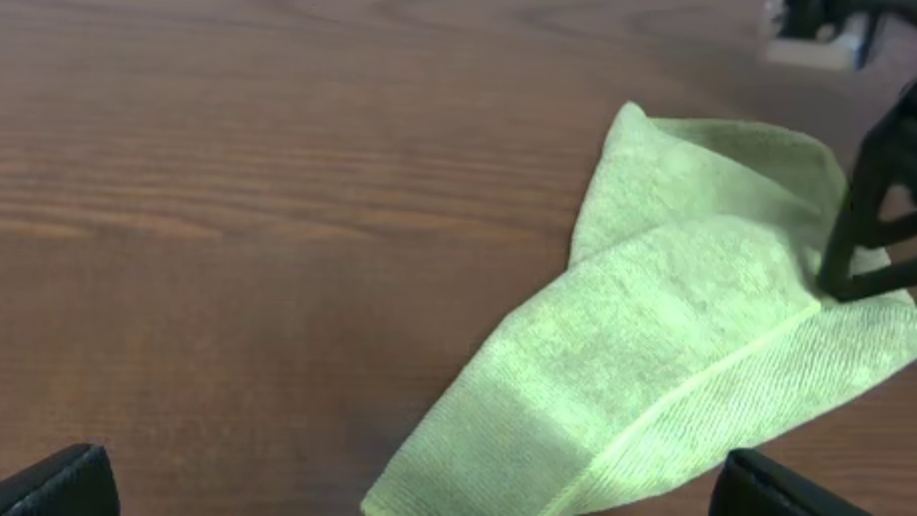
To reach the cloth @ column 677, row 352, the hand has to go right.
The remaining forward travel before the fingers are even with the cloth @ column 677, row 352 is 17.0 centimetres.
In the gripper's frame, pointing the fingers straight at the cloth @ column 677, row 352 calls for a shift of 12.0 centimetres to the right and 9.6 centimetres down.
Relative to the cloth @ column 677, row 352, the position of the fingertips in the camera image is lower.
